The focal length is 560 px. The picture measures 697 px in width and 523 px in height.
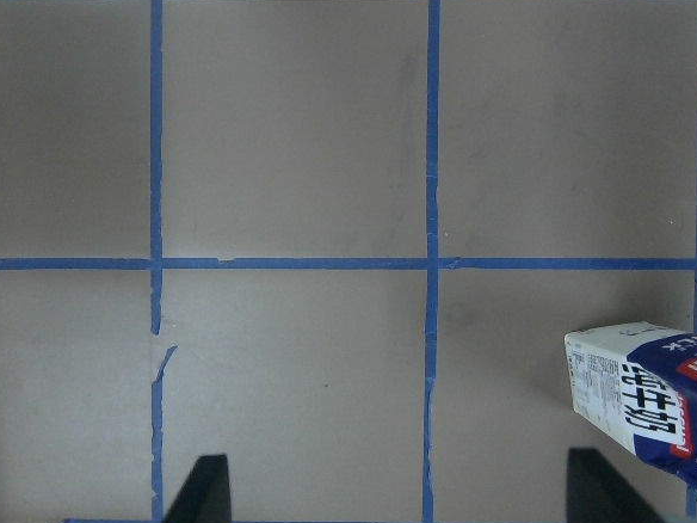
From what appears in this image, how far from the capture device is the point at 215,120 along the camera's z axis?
487mm

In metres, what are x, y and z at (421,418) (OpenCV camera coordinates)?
(0.066, 0.140, 0.495)

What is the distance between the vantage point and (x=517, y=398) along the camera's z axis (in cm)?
49.3

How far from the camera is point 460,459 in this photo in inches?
19.52

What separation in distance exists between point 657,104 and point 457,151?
17.8cm

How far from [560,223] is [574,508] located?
38.1 cm

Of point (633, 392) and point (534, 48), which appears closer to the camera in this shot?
point (633, 392)

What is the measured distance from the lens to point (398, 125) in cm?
48.5

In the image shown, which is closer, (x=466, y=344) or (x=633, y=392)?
(x=633, y=392)

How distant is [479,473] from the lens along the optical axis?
49.6 centimetres

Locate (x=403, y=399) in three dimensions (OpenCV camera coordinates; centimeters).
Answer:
(4.9, 12.3, 49.5)

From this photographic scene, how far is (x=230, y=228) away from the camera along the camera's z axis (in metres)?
0.491

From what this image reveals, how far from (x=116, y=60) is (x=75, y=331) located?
0.792 ft

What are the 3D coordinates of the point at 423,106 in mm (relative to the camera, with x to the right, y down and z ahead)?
(65, -135, 484)

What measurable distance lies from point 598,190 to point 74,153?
1.512 ft

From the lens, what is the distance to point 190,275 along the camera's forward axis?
49.3 centimetres

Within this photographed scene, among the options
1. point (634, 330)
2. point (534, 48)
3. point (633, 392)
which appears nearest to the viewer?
point (633, 392)

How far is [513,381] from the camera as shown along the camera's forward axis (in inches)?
19.38

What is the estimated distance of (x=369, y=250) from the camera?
19.28 inches

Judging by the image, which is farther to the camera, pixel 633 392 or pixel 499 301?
pixel 499 301

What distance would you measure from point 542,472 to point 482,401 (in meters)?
0.084

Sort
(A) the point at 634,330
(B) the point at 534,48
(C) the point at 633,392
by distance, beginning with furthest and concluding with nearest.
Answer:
1. (B) the point at 534,48
2. (A) the point at 634,330
3. (C) the point at 633,392

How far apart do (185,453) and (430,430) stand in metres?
0.220
